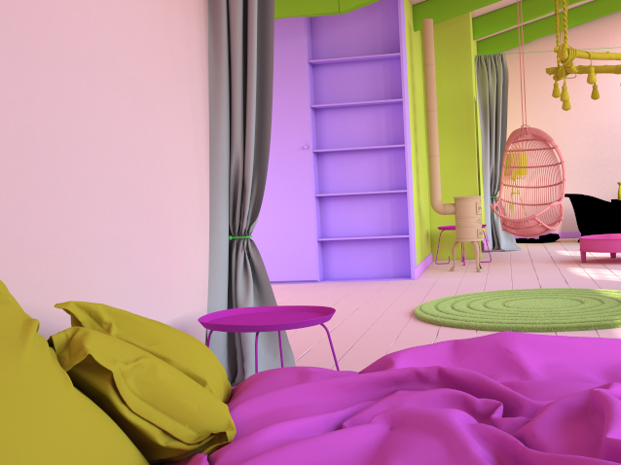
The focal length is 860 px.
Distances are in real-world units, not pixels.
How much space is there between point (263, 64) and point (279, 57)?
15.2 ft

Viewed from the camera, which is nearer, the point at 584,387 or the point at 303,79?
the point at 584,387

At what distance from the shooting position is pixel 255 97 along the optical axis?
176 inches

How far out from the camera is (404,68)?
8.87 meters

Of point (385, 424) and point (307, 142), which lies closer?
point (385, 424)

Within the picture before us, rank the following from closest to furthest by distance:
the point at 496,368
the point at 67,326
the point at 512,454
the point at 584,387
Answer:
the point at 512,454
the point at 584,387
the point at 496,368
the point at 67,326

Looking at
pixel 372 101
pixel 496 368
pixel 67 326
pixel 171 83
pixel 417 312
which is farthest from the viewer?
pixel 372 101

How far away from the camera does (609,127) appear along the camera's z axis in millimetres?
13567

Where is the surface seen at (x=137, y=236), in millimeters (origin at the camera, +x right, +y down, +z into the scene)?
(-709, 18, 3563)

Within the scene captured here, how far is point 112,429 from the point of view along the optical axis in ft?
6.50

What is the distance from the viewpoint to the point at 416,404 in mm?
2271

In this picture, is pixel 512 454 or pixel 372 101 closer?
pixel 512 454

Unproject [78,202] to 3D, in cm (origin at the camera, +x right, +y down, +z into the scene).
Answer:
(-82, -11, 308)

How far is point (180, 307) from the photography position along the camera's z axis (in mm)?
3996

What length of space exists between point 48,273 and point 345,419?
1177 mm

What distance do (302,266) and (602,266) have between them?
3.27 m

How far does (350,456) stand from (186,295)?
87.6 inches

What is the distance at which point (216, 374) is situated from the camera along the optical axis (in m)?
2.72

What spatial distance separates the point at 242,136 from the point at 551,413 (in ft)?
9.24

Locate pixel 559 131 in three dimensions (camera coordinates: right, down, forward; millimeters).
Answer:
(3990, -1616, 13739)

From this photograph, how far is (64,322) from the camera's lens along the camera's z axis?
296 centimetres

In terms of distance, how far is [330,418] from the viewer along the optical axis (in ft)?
7.33

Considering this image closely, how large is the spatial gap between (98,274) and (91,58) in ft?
2.64
